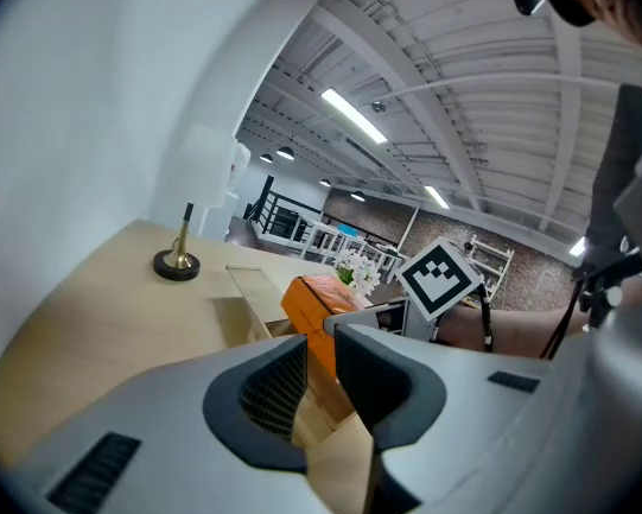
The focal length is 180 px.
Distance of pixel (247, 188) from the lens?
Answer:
approximately 14.8 feet
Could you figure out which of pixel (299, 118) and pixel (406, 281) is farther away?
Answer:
pixel (299, 118)
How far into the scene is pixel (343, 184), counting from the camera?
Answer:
approximately 16.4 feet
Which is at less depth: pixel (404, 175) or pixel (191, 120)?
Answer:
pixel (191, 120)
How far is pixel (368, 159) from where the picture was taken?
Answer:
approximately 12.5 feet
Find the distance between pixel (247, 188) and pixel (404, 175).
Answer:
approximately 13.5 feet
